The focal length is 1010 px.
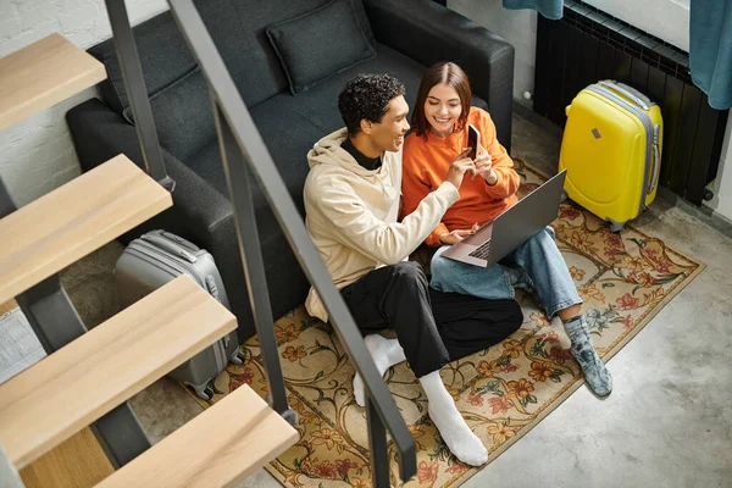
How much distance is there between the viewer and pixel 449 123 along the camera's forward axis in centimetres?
347

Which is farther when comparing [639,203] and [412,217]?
[639,203]

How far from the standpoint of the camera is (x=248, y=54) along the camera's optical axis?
4.04 metres

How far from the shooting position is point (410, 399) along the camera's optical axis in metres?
3.50

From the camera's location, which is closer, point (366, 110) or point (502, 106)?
point (366, 110)

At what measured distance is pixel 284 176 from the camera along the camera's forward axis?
368 cm

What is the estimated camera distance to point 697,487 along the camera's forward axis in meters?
3.20

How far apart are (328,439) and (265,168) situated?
6.43ft

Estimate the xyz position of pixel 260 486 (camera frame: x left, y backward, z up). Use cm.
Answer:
(34, -329, -79)

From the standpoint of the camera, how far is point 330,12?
4.17 metres

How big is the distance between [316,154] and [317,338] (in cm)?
74

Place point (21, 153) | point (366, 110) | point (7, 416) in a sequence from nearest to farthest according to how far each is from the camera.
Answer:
point (7, 416)
point (366, 110)
point (21, 153)

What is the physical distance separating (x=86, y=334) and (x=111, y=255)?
206 cm

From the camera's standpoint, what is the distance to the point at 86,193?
84.6 inches

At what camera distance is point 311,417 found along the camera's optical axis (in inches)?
137

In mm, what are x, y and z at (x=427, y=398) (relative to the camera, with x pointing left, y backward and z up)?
(-208, -3412, -522)

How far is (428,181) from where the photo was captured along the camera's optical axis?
3.57m

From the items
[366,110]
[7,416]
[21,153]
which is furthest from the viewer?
[21,153]

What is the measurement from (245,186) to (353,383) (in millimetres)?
1788

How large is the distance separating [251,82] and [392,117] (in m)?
1.02

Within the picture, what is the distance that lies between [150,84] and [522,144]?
67.0 inches

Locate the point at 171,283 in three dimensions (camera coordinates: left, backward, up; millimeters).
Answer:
(421, -2182, -86)

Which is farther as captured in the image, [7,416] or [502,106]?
[502,106]
